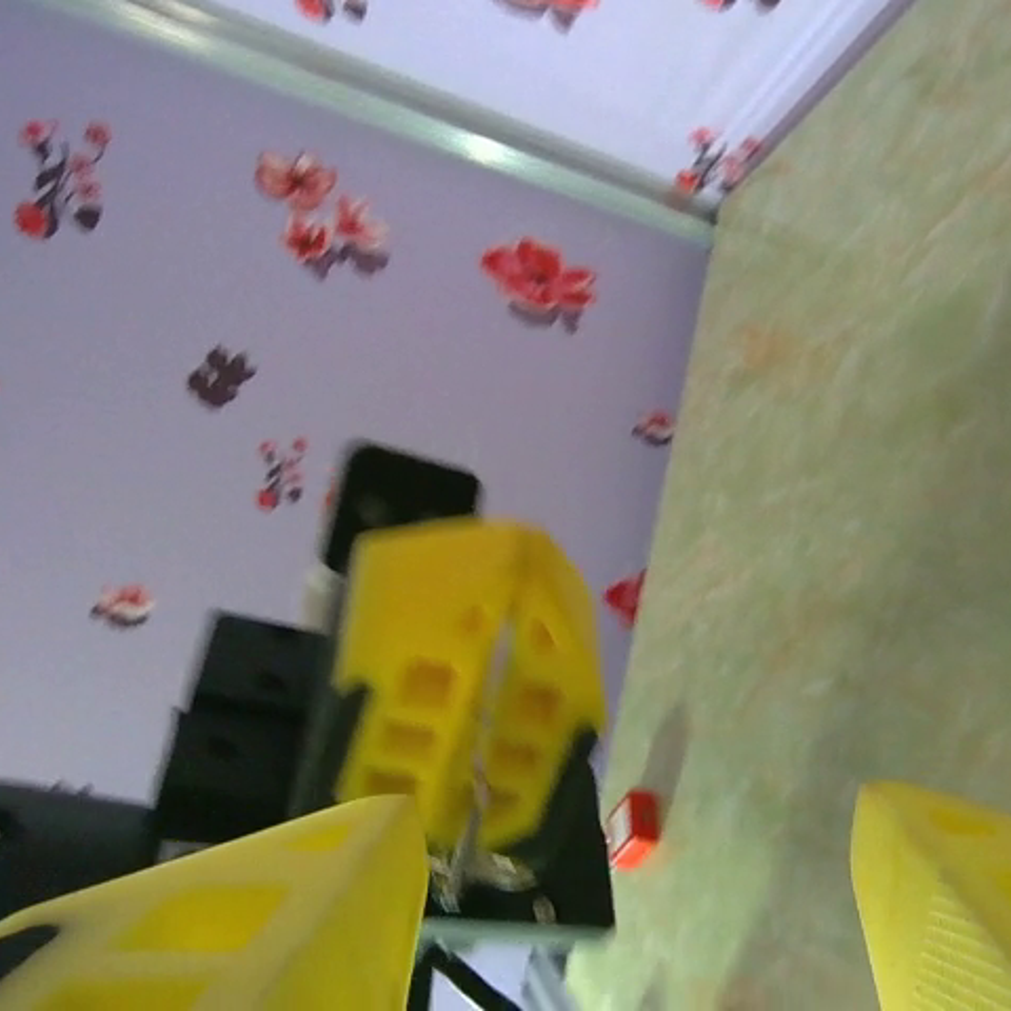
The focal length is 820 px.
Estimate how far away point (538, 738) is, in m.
0.153
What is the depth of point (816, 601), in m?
0.451
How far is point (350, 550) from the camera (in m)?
0.221
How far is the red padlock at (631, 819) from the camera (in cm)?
56.1
